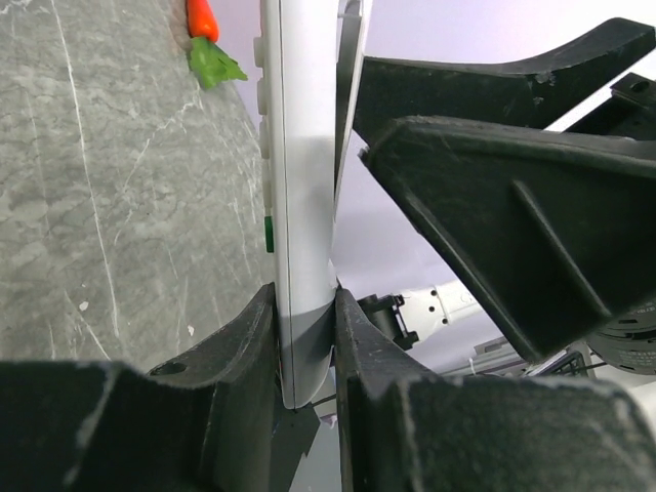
Estimate how far pixel (496,233) lies from pixel (583,145) in the physical scene. Measure in centimetres.
Answer:
About 2.7 cm
How much distance lies between pixel (370,293) and pixel (60,203), point to point (centimetres)?
Answer:
About 61.9 cm
Please report how much more distance separates the camera from pixel (119,125) than from pixel (60,203). Measure in centimetres.
Answer:
About 9.5 cm
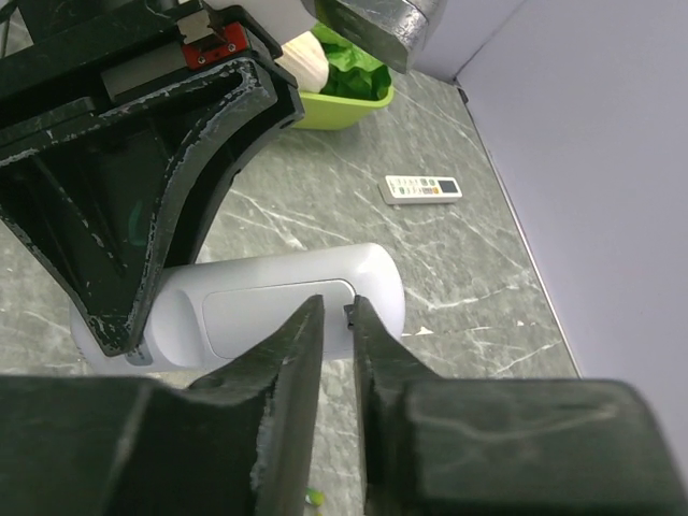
Estimate how far pixel (366,332) lies from pixel (110,310) in the physical scene. Measure in centimetres.
Answer:
About 11.0 cm
How much distance lies between pixel (606,101) and pixel (289,423), point to point (centimetres)?
Answer:
About 75.1 cm
